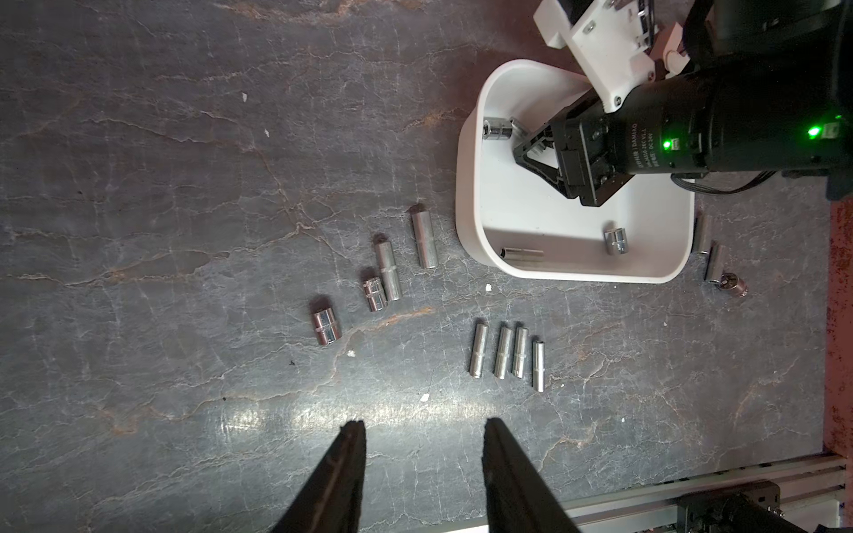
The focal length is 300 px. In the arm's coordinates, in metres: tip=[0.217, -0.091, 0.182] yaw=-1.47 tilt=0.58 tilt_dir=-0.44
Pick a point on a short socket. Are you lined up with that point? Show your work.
Short socket: pixel (327, 326)
Going straight down, the gripper lands at: (359, 331)
Offset right in the image ≈ -0.027 m
Offset up in the image ≈ 0.009 m
Image right, in the arm's axes = (cos(yaw), sin(yaw)) = (cos(-1.47), sin(-1.47)) = (0.101, -0.995)
Image up, in the arm's axes = (-sin(yaw), cos(yaw)) = (0.995, 0.101)
Move = offset right · image right + offset up · image up = -0.027 · (0.101, -0.995) + 0.009 · (0.995, 0.101) = (0.006, 0.028) m
Target = tip + move = (0.217, -0.091) + (0.006, 0.028) = (0.223, -0.063) m
Distance to move = √(0.006² + 0.028²) = 0.029 m
Lined up (within 0.02 m)? 0.029 ≥ 0.02, so no
